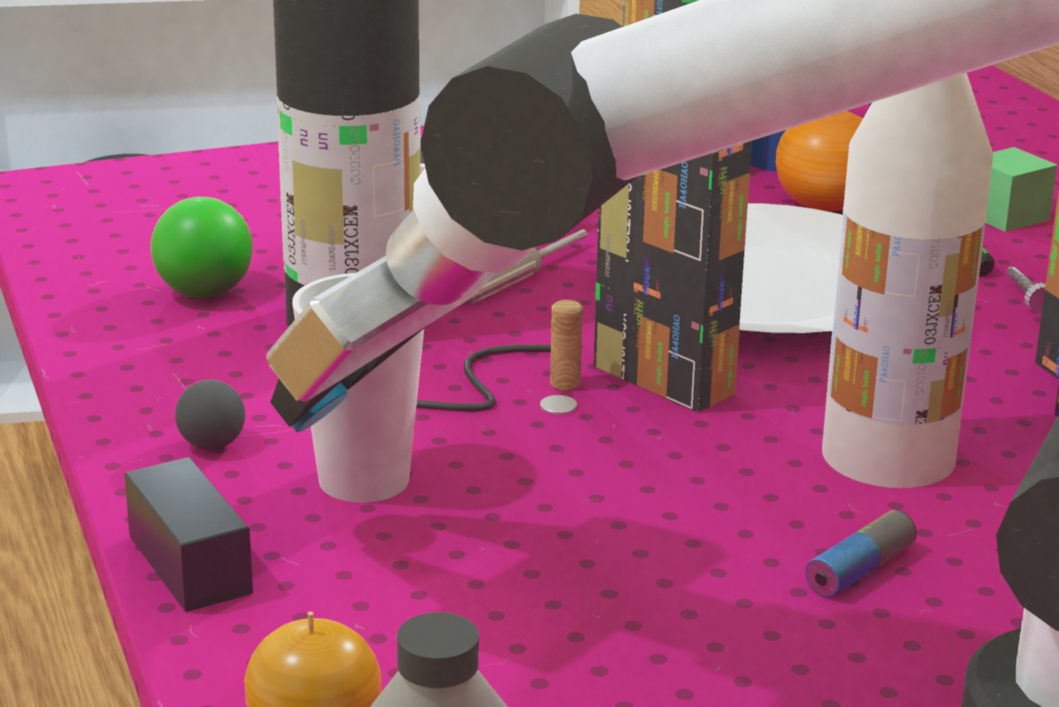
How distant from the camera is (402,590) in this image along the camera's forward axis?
1020 mm

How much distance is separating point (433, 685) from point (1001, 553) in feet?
0.858

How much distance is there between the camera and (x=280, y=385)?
988 millimetres

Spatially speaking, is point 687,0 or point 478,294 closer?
point 478,294

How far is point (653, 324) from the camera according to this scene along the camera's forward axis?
120.4cm

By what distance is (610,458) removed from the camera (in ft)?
3.768

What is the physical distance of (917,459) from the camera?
1116 millimetres

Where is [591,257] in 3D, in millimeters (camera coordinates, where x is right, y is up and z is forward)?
(43, 68, 1411)

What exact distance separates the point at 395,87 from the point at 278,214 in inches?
11.38

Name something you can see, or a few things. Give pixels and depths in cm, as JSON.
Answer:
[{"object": "bolt", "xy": [1029, 288], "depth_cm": 133.4}, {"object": "box", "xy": [675, 278], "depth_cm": 117.9}]

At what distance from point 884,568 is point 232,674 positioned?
34.1cm

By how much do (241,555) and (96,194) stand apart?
0.575 metres

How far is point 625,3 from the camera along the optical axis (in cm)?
151.5

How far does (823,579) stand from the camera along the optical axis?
101.4 cm

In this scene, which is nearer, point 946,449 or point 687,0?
point 946,449

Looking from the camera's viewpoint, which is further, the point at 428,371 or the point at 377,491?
the point at 428,371

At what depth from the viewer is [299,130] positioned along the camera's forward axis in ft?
3.992

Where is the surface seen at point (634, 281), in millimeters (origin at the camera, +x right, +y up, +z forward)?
(63, 43, 1205)
